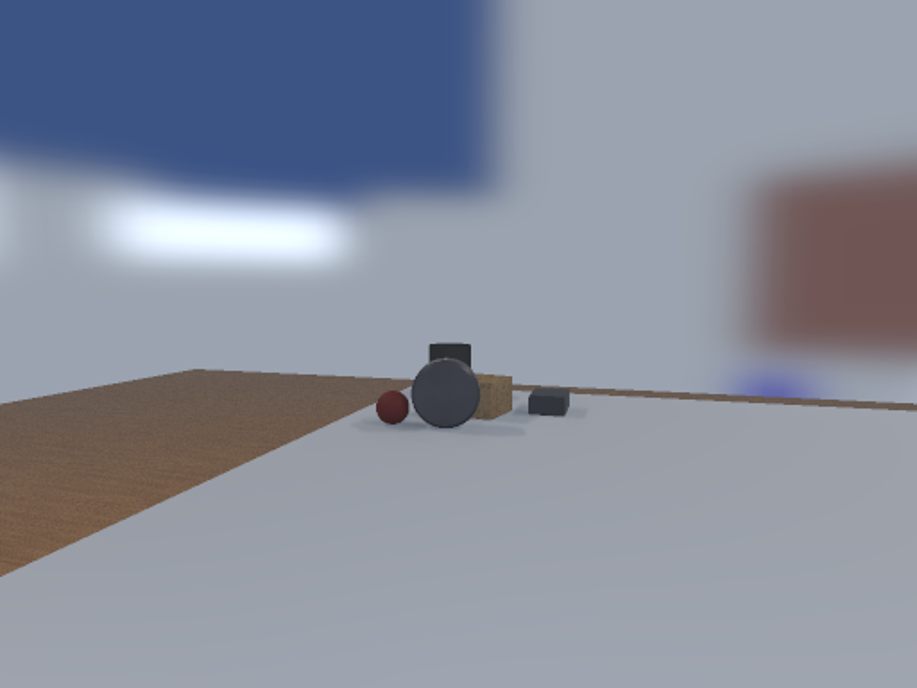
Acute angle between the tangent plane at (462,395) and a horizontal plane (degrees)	90°
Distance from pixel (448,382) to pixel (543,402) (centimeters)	15.6 cm
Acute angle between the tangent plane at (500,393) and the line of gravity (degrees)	0°
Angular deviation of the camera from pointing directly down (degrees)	85°
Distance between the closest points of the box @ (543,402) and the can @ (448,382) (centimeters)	8.9 cm
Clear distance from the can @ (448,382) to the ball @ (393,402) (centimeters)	0.7 cm
